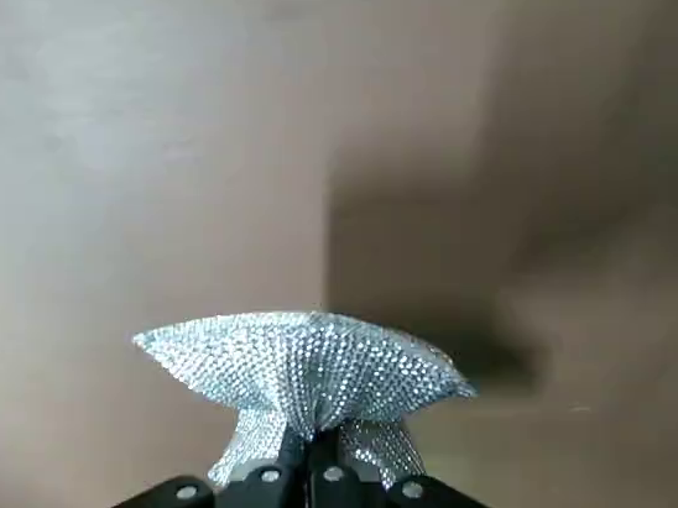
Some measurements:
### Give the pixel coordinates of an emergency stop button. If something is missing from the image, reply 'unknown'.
unknown

### Give a pixel on the cloth, and its distance along the optical axis in m. If something is missing from the image, reply 'unknown'.
(x=304, y=362), 0.129 m

### In terms of distance from the camera, by what margin does the spot at pixel (x=481, y=281) exceed the spot at pixel (x=278, y=106) in m?
0.028 m

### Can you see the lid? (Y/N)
N

